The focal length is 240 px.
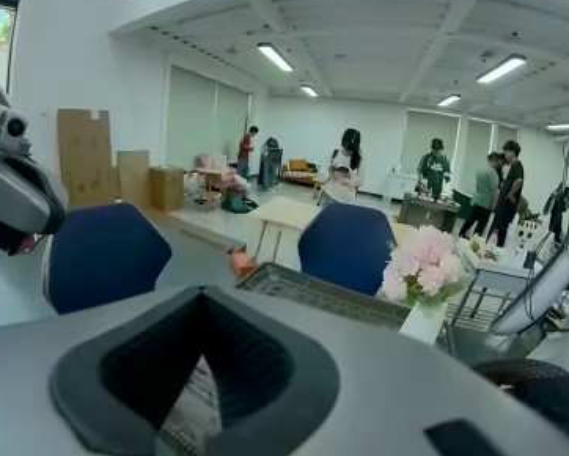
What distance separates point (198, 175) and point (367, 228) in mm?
4016

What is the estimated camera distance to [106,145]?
2260mm

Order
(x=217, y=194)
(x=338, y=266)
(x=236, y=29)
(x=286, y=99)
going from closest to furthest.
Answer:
(x=338, y=266) < (x=236, y=29) < (x=217, y=194) < (x=286, y=99)

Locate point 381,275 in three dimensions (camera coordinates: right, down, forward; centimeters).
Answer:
(43.8, 22.1, 113.0)

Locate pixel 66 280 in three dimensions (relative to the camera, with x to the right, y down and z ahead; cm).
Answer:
(-61.0, 19.6, 51.6)

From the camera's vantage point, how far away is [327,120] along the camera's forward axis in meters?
6.118

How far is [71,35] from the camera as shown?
1421mm

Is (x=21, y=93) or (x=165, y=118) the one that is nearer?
(x=21, y=93)

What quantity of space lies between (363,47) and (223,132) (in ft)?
11.475

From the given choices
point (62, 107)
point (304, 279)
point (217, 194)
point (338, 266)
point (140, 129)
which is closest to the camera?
point (304, 279)

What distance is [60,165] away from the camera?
179.6 centimetres

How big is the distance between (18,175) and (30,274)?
2205 mm

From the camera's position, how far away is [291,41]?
3048 millimetres

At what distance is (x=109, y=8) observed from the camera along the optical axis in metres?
1.652

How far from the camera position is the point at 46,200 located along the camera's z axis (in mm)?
102

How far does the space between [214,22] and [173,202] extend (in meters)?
2.905

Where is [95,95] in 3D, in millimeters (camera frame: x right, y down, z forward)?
(-2380, -1672, 2074)

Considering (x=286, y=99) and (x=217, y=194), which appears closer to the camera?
(x=217, y=194)

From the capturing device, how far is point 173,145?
3868 mm

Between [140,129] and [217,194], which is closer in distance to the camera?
[140,129]

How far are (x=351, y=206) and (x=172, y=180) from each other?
3.184m

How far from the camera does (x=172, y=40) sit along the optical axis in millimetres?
2843

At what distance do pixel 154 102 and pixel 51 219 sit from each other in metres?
4.065
